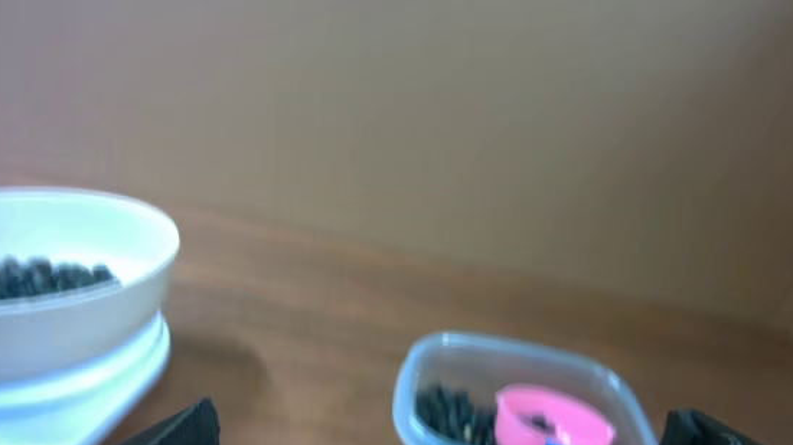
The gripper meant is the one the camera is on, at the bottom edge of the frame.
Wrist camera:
### What's the lateral misalignment of the scale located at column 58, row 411 relative to the jaws?
(A) left 22.9 cm
(B) right 22.9 cm
(A)

### Is the bowl located at column 68, row 225 leftwards compared to the claw?
(A) No
(B) Yes
(B)

### Give the sideways, vertical and forward/back distances from the fingertips to the pink scoop.
(A) left 9.1 cm, then up 16.8 cm, then forward 17.0 cm
(B) right 9.1 cm, then down 16.8 cm, then forward 17.0 cm
(C) right 9.1 cm, then up 16.8 cm, then forward 17.0 cm
(D) left 9.1 cm, then down 16.8 cm, then forward 17.0 cm
(B)

### gripper pushed 18 cm where it points... still short of the bowl located at column 68, row 225?
(A) No
(B) Yes
(B)

### How much reach is still needed along the approach axis to get level with the scale?
(A) 21.6 cm
(B) 13.7 cm
(B)

